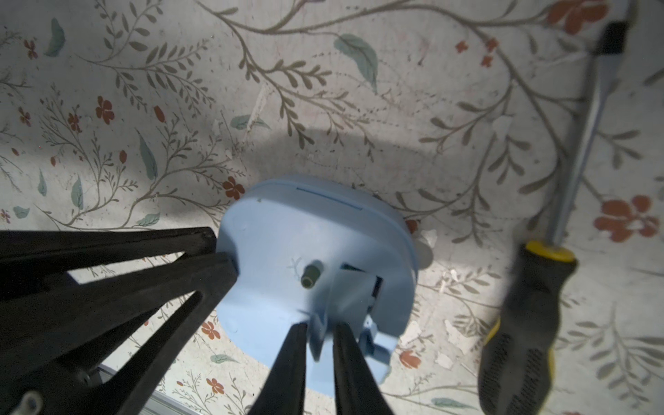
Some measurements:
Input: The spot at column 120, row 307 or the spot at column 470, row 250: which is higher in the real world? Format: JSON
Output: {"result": "spot at column 120, row 307"}
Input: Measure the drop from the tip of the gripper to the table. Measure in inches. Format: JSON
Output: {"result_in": 1.8}
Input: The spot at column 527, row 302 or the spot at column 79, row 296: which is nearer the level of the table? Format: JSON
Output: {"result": "spot at column 527, row 302"}
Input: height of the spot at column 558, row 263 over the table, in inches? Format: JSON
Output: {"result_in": 0.6}
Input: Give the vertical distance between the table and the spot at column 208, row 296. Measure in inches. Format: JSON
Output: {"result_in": 2.1}
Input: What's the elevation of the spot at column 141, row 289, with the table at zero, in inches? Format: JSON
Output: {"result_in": 2.8}
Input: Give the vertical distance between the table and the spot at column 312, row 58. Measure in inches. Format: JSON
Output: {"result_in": 0.0}
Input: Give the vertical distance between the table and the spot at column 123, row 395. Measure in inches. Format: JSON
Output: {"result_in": 3.2}
